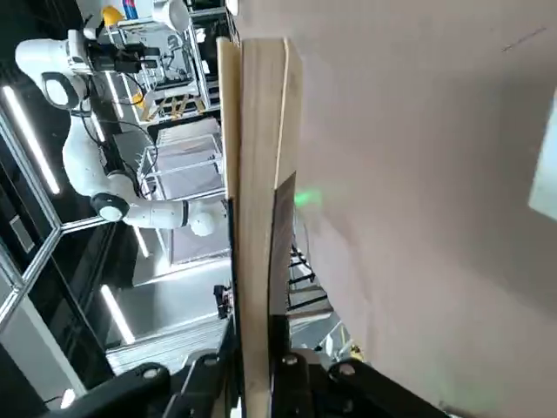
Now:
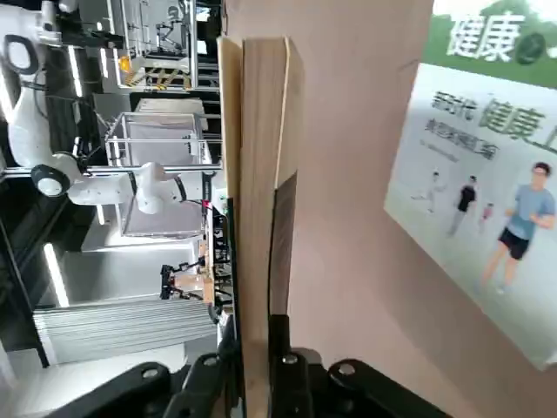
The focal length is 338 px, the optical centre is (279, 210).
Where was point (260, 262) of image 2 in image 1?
moved
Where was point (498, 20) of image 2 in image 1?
out of view
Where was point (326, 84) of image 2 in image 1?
[392, 83]
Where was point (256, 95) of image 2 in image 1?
moved
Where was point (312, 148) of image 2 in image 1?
[384, 150]
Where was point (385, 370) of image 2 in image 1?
[546, 376]
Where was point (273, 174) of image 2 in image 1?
moved
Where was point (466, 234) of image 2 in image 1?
out of view
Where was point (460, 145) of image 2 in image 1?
out of view
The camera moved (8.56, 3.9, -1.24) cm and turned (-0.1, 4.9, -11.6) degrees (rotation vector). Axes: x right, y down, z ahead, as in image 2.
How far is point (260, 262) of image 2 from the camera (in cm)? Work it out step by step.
In image 1: it moved, so can't triangulate
Estimated depth ≈ 11.6 cm
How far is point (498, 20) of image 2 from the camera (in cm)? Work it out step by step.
In image 1: out of view, so can't triangulate
Estimated depth ≈ 19.0 cm
